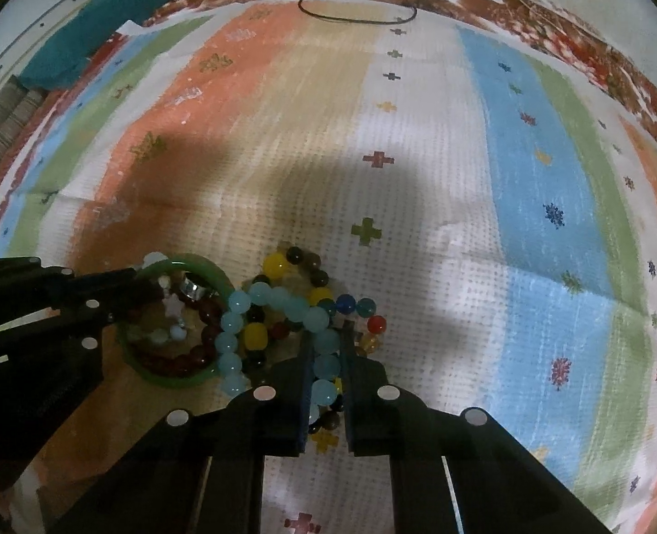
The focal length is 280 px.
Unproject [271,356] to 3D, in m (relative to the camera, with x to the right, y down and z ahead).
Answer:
(-0.029, 0.045, 0.134)

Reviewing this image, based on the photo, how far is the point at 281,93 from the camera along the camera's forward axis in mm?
202

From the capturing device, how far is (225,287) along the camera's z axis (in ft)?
0.466

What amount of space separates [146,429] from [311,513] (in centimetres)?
10.6

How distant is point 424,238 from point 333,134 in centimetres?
9.6

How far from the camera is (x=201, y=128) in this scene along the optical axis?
19.1 centimetres

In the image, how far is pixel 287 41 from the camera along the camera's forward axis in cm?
23.7

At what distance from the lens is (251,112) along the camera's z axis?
0.638ft

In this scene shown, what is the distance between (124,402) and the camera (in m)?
0.125

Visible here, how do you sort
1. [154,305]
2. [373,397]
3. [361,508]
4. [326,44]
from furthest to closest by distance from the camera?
[326,44], [154,305], [361,508], [373,397]

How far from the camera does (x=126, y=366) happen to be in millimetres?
133

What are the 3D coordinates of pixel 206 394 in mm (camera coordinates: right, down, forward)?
(-66, 68, 130)

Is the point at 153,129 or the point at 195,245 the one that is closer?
the point at 195,245

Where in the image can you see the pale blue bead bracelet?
[234,324]

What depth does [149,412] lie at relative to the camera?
4.90 inches

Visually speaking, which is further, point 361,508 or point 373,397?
point 361,508

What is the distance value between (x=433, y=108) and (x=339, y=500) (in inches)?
10.88

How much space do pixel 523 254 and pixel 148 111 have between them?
0.341 m
